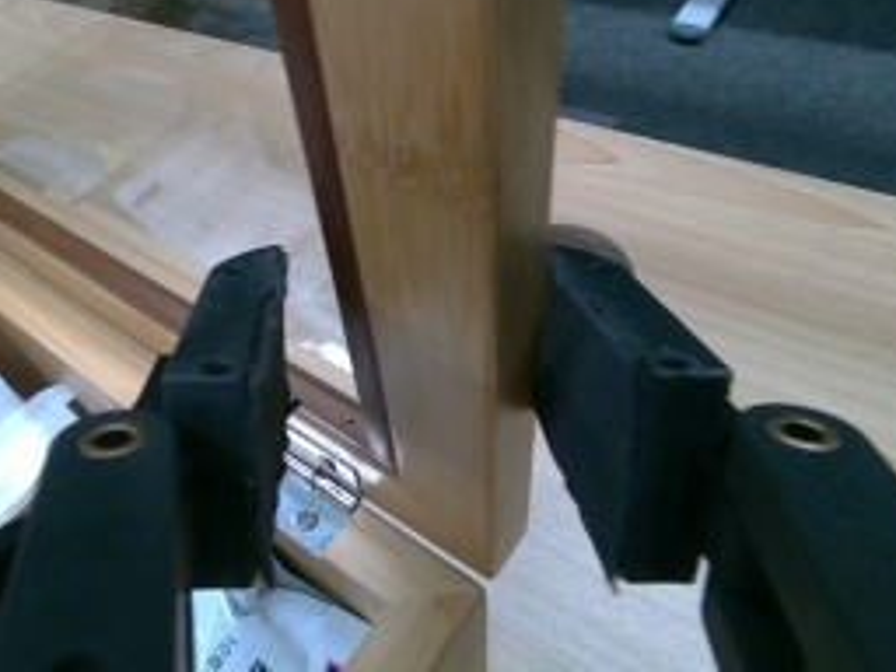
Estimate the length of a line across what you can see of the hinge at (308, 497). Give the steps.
Real size: about 1.7 cm
Opposite edges: (288, 534), (332, 458)
Size in pixels = sqrt((332 - 288)^2 + (534 - 458)^2) = 88 px
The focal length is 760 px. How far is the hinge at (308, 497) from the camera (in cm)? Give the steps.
Depth = focal length * real size / size in pixels = 760 * 1.7 / 88 = 14.7 cm
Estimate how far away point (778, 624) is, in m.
0.064
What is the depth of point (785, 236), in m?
0.268
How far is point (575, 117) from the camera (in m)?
1.359
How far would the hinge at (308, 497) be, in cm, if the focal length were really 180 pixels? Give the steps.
Depth = focal length * real size / size in pixels = 180 * 1.7 / 88 = 3.5 cm
